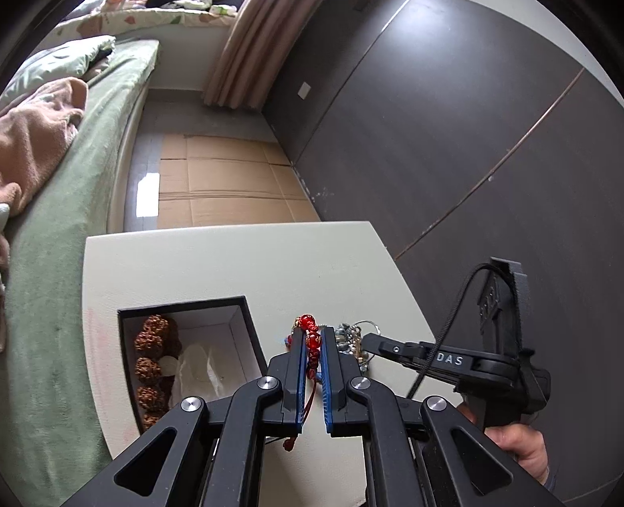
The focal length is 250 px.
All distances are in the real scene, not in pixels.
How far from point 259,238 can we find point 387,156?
0.66 meters

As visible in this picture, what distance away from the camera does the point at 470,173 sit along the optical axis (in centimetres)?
55.4

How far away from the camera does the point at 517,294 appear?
0.469 ft

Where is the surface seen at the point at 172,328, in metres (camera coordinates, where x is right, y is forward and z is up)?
(-0.101, 0.152, -0.052)

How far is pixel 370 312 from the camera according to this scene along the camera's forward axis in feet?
1.02

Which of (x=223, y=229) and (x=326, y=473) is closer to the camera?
(x=326, y=473)

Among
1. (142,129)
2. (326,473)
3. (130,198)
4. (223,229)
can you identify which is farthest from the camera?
(142,129)

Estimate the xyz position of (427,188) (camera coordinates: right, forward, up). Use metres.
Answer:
(0.348, 0.674, 0.200)

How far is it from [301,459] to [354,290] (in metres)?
0.22

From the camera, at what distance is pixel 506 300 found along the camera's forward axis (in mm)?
151

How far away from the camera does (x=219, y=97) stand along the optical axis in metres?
1.19

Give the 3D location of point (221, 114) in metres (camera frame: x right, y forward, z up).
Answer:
(-0.554, 1.284, 0.868)

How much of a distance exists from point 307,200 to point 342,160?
26.4cm

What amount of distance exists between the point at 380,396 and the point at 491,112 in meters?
0.75

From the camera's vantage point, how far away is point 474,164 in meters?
0.54

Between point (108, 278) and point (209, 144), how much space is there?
3.614 feet

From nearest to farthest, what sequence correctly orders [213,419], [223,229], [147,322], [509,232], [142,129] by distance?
[213,419] < [147,322] < [223,229] < [509,232] < [142,129]

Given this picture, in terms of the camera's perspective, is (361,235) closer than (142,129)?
Yes

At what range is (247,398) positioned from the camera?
0.218ft

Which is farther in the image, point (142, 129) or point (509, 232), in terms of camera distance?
point (142, 129)

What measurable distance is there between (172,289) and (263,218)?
74.4 cm

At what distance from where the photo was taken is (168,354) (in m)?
0.15

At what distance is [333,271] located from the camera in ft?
1.07
